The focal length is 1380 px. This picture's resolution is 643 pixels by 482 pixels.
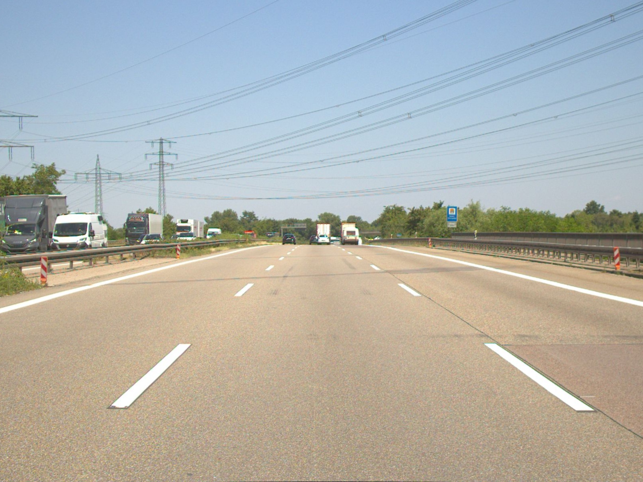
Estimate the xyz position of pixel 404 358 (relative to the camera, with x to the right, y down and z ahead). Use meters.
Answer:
(0.95, 1.34, 15.80)

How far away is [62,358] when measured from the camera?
51.4 ft

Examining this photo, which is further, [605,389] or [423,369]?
[423,369]

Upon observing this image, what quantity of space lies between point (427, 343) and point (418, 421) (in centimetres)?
703

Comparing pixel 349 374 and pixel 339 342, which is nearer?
pixel 349 374

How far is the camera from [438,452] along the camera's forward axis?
9.35 metres

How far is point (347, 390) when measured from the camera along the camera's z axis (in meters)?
13.0

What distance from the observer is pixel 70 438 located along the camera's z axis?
9.82 meters

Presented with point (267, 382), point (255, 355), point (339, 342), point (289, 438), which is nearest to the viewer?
point (289, 438)

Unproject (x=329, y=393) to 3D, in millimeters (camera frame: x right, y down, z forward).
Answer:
(75, 1380, 12557)

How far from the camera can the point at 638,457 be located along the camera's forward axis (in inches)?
359

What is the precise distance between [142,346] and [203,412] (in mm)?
6234

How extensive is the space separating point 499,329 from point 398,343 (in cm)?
276

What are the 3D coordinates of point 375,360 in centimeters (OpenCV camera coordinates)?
(61, 134, 1560)

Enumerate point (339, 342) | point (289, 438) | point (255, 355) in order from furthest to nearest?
point (339, 342) > point (255, 355) > point (289, 438)

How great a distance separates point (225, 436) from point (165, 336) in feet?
29.3

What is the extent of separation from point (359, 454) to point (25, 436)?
2.46 meters

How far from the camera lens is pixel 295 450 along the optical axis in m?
9.40

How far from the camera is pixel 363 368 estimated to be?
1455 cm

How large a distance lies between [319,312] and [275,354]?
7.79 m

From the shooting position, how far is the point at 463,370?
14.6 meters

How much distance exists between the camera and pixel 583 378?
13.8 meters

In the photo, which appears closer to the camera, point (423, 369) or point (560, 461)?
point (560, 461)
